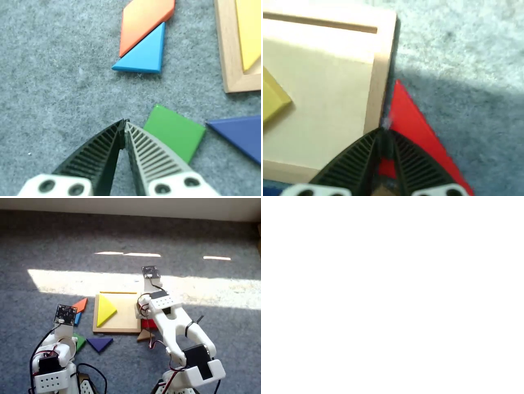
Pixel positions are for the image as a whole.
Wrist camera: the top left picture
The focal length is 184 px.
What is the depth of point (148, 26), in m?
0.126
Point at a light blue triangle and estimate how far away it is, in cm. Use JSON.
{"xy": [145, 55], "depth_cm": 12.5}
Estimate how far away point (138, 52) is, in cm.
12.6
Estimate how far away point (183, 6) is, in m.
0.130
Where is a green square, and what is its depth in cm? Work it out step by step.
Location: (175, 132)
Endpoints: (147, 120), (198, 146)
Size in the image = √((198 - 147)² + (146 - 120)²) = 57 px
Actual size ≈ 3.5 cm
Depth = focal length × actual size / size in the image = 184 × 3.5 / 57 = 11.3 cm
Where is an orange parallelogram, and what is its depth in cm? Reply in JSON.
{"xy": [145, 20], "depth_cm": 12.6}
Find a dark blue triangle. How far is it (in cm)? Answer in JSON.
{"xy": [240, 132], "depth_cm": 11.2}
